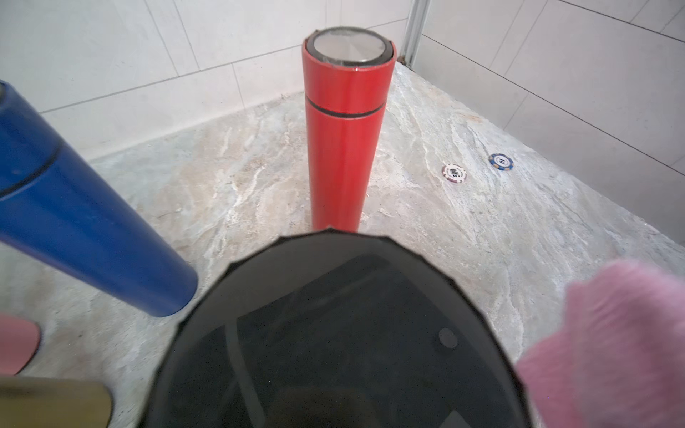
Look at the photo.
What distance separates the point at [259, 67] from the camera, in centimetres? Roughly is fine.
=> 47 centimetres.
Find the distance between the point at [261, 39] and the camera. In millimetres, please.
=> 443 millimetres.
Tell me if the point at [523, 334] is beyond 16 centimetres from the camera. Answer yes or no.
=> Yes.
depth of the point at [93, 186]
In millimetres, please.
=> 162 millimetres.
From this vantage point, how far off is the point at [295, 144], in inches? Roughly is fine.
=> 17 inches.
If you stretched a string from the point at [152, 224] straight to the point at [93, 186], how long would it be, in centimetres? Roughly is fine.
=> 20 centimetres.
